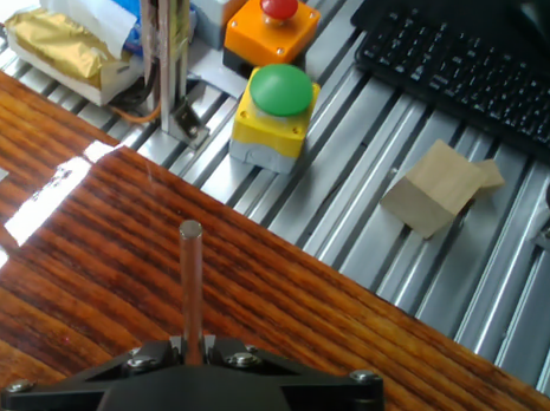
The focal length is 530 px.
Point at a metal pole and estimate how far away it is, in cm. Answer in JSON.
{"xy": [167, 56], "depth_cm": 47.2}
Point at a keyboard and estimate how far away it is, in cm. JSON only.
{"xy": [460, 62], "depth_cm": 62.0}
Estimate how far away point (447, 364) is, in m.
0.478
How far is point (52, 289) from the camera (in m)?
0.486
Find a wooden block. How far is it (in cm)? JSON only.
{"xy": [441, 184], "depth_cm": 49.9}
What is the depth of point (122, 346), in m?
0.467
